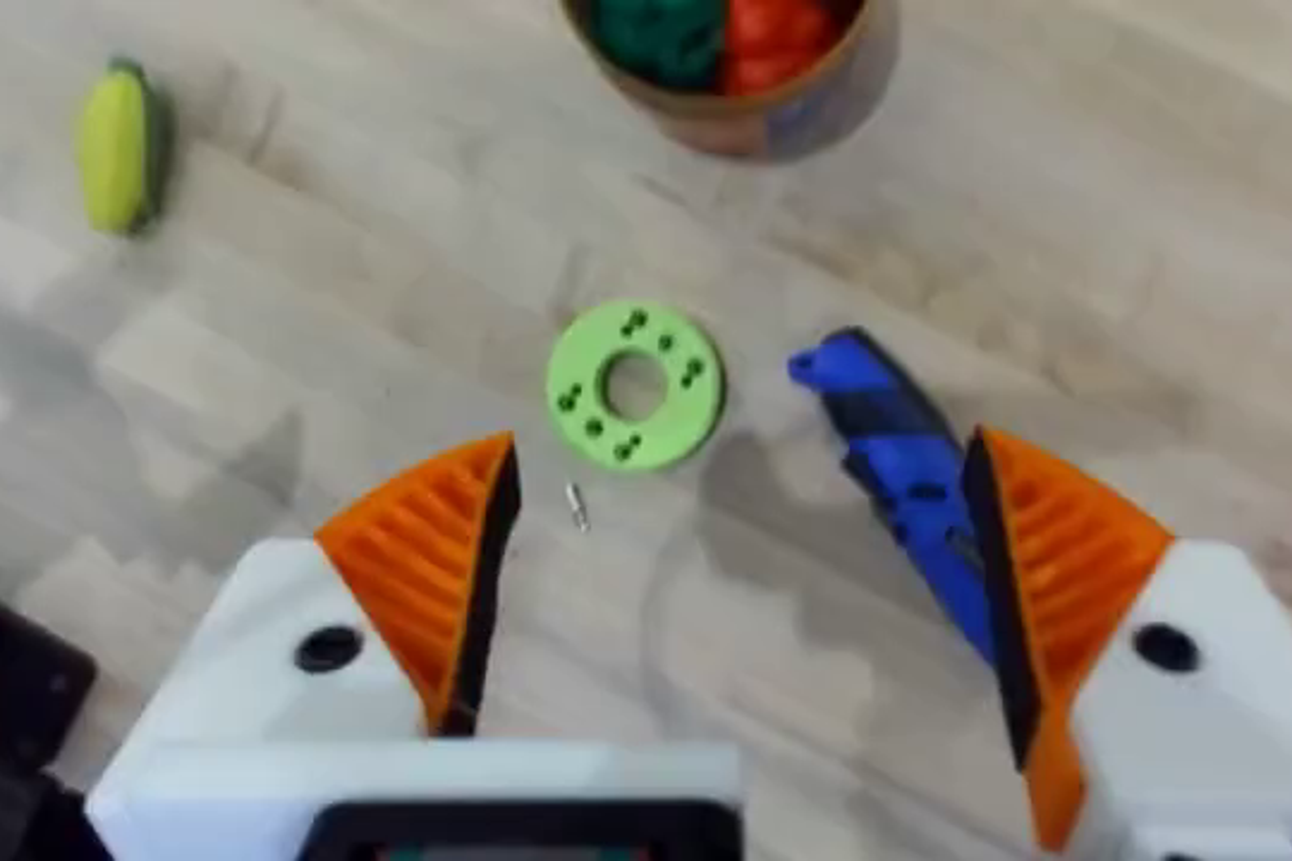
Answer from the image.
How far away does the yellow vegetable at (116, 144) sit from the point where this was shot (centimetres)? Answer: I'd estimate 45.7 centimetres.
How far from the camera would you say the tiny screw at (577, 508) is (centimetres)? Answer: The camera is 46.3 centimetres from the tiny screw at (577, 508).
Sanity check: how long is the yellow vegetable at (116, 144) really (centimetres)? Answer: Looks like 8.9 centimetres.
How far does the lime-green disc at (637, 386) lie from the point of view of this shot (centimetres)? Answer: 46.0 centimetres from the camera.
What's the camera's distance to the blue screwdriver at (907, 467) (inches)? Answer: Close to 16.1 inches.
